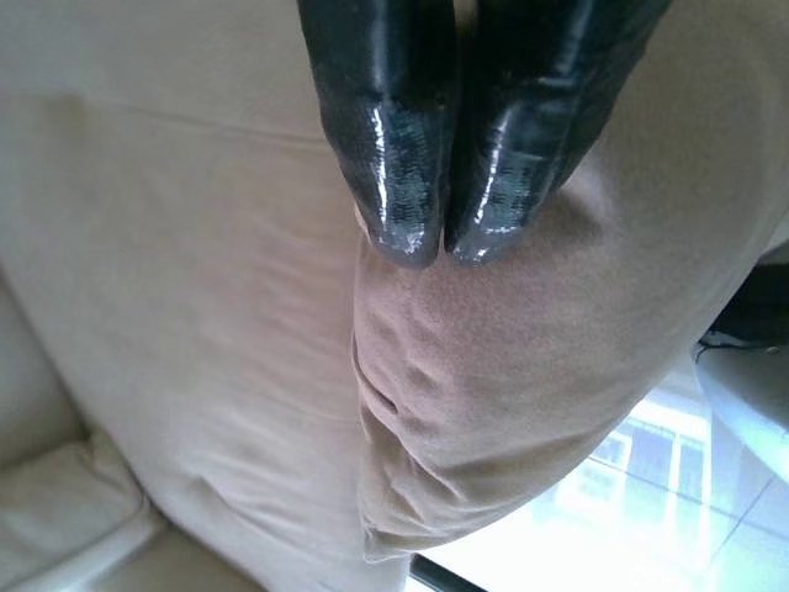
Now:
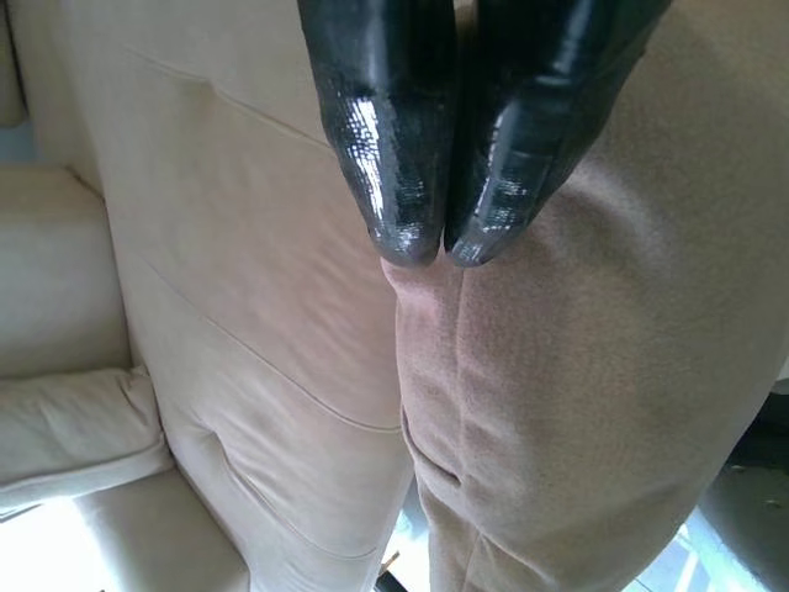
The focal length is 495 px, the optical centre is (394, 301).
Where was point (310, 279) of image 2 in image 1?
[260, 285]
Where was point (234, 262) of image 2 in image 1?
[169, 291]
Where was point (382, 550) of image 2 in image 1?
hidden
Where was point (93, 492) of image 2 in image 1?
[84, 581]
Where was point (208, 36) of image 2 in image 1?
[58, 36]
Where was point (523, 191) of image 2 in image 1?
on the gripper
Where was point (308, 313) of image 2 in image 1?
[269, 323]
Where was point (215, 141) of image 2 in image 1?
[105, 160]
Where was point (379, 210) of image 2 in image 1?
on the gripper
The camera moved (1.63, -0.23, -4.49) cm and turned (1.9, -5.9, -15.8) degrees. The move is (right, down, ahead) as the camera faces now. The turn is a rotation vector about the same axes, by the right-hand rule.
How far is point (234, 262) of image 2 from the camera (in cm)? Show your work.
Match in image 1: (169, 291)
Lens distortion: small
Without the rotation = (169, 291) rotated by (-1.9, 5.9, 15.8) degrees = (236, 256)
Disparity in y = 256 - 262 = -6 px, too small to triangulate
Estimated depth ≈ 54.2 cm
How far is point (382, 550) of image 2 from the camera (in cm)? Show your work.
Match in image 1: hidden, so can't triangulate
Estimated depth ≈ 76.2 cm
